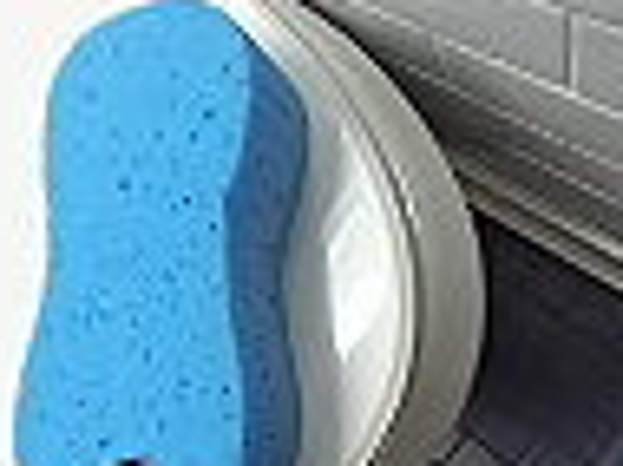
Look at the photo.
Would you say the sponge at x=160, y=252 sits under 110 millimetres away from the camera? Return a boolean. False
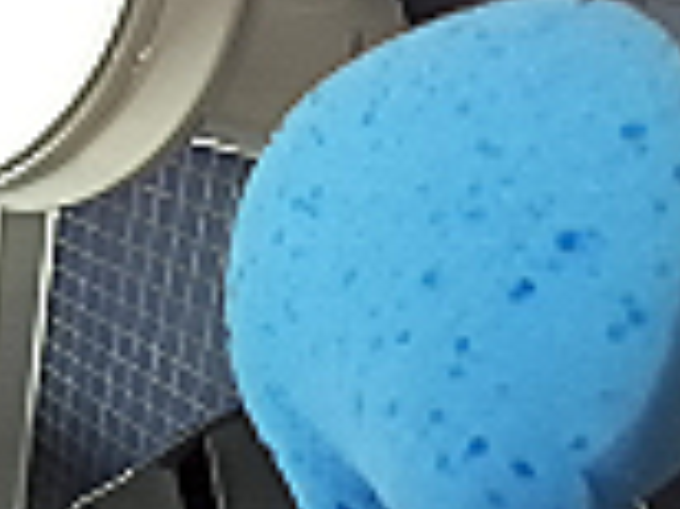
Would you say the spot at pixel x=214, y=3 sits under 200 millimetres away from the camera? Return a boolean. False
